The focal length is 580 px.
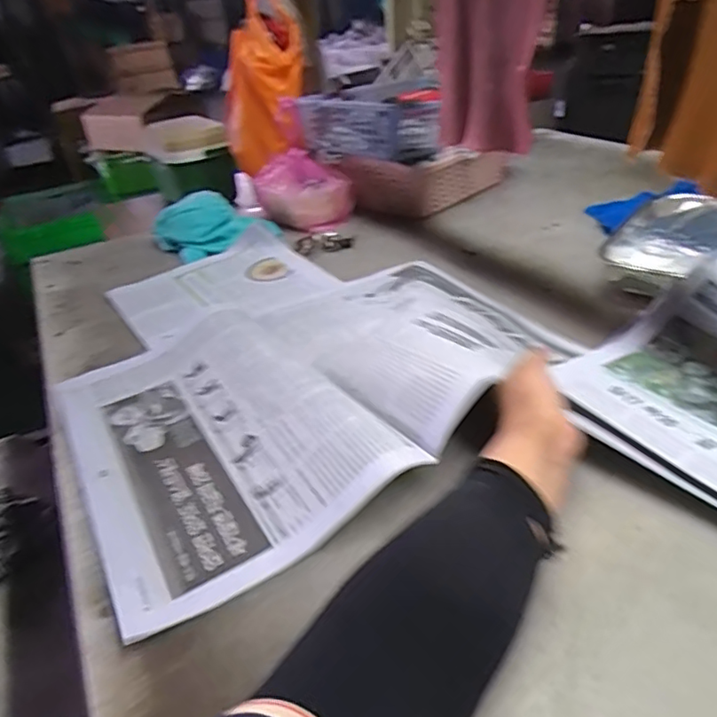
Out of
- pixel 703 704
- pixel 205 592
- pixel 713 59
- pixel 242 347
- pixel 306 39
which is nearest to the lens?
pixel 703 704

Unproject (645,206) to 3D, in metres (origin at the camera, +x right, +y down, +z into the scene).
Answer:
(0.428, -0.227, 0.861)

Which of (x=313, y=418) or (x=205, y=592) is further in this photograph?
(x=313, y=418)

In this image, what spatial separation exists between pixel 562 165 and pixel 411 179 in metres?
0.427

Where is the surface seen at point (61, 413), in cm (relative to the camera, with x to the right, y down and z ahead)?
(-33.2, 6.1, 64.7)

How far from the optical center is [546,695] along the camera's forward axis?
344 millimetres

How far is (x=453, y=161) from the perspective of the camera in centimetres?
102.0

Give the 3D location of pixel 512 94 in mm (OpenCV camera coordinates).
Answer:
(176, -302, 661)

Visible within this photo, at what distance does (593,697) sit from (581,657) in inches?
0.90

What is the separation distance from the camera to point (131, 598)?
430 mm

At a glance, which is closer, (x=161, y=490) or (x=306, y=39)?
(x=161, y=490)

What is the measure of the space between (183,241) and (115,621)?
29.47 inches

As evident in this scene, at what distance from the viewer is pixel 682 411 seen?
508 mm

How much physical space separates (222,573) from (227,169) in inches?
53.48

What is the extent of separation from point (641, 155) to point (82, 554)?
25.63 inches

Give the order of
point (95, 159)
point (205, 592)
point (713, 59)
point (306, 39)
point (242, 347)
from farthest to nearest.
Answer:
point (95, 159) > point (306, 39) > point (242, 347) > point (713, 59) > point (205, 592)

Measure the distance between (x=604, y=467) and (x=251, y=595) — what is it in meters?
0.296

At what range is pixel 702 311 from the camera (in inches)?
24.02

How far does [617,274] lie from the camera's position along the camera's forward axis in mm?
732

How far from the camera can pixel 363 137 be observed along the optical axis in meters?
1.006

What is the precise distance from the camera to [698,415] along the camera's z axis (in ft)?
1.651

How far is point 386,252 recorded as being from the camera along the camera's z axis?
0.917m

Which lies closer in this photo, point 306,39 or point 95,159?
point 306,39
